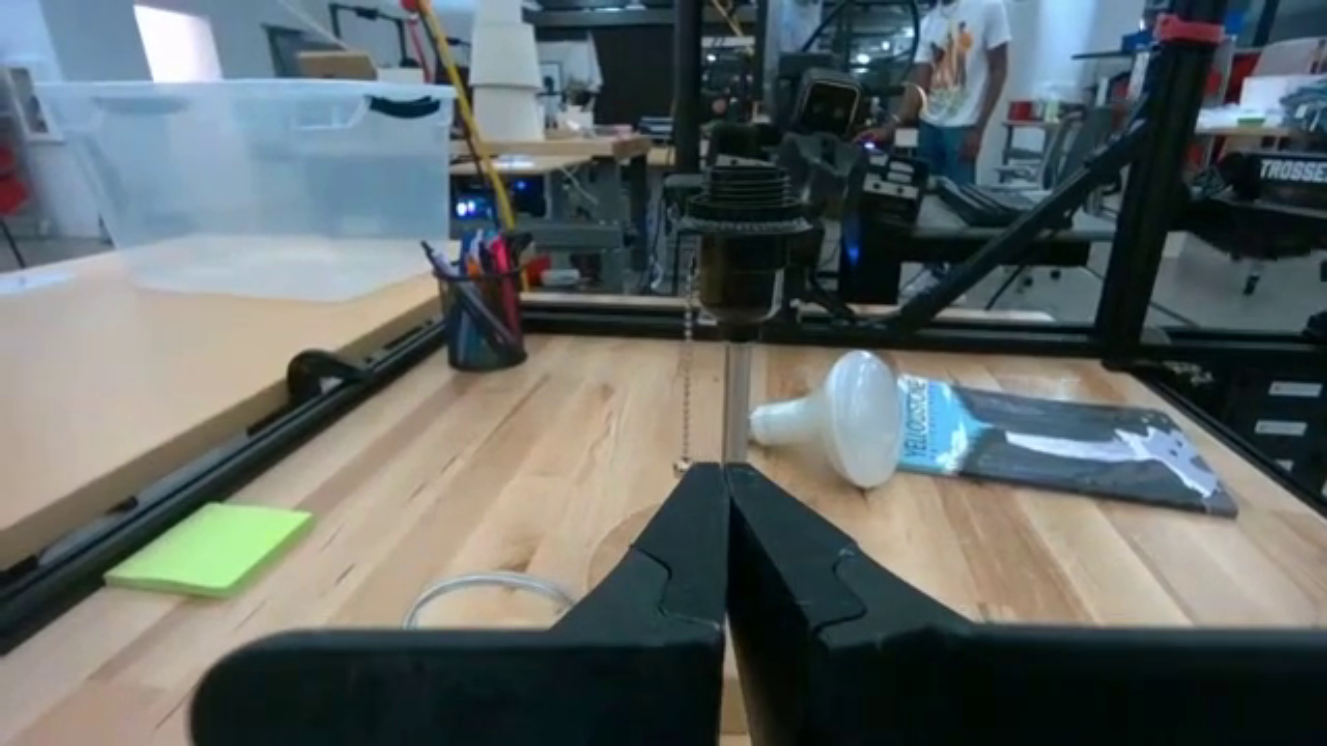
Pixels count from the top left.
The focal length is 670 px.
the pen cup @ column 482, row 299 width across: 7.0 cm.
